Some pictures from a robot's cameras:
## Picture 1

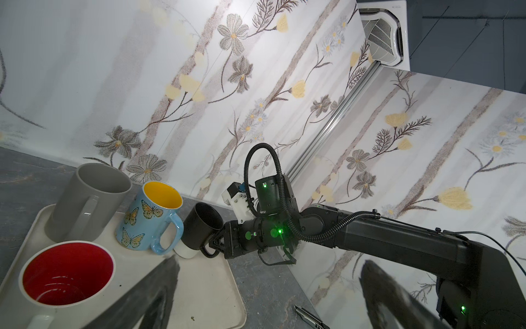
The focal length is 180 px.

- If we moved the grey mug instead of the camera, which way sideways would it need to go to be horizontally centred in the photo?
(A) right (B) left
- A
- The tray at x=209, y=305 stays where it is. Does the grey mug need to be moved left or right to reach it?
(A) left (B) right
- B
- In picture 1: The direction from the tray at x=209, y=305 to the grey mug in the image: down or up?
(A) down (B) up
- B
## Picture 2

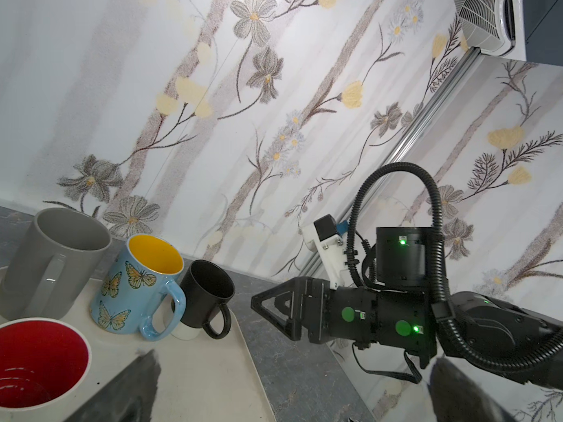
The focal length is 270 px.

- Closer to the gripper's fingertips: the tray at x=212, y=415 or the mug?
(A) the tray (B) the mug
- B
